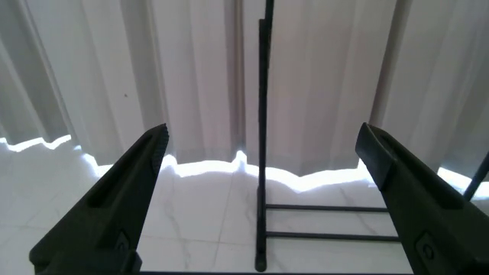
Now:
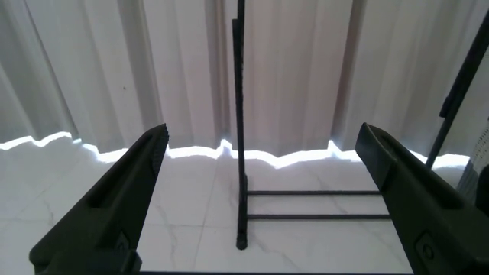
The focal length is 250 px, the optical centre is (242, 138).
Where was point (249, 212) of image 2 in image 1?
[268, 229]
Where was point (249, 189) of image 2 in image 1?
[268, 202]
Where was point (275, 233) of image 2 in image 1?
[297, 254]
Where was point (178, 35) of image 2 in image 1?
[195, 36]
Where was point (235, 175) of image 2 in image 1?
[253, 188]
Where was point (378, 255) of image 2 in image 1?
out of view
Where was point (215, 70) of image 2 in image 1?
[234, 73]
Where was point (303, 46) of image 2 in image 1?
[331, 48]
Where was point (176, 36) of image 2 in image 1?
[192, 36]
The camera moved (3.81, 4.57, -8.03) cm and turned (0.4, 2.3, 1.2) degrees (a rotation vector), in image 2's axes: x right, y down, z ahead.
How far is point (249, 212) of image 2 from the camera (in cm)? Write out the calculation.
Match in image 1: (268, 229)
Lens distortion: small
With the camera's turn undone = (268, 229) rotated by (-0.4, -2.3, -1.2) degrees = (260, 230)
Shift in y = 230 - 212 = 18 px
Pixels from centre = 230 - 138 = 92 px
Depth = (focal length * move down - pixels from centre * move ahead) / shift = (250 * 4.57 - 92 * (-8.03)) / 18 = (1142.5 - (-738.76)) / 18 = 1881.26 / 18 = 104.5 cm
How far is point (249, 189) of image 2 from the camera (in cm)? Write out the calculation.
Match in image 1: (268, 202)
Lens distortion: small
With the camera's turn undone = (268, 202) rotated by (-0.4, -2.3, -1.2) degrees = (259, 203)
Shift in y = 203 - 189 = 14 px
Pixels from centre = 203 - 138 = 65 px
Depth = (focal length * move down - pixels from centre * move ahead) / shift = (250 * 4.57 - 65 * (-8.03)) / 14 = (1142.5 - (-521.95)) / 14 = 1664.45 / 14 = 118.9 cm
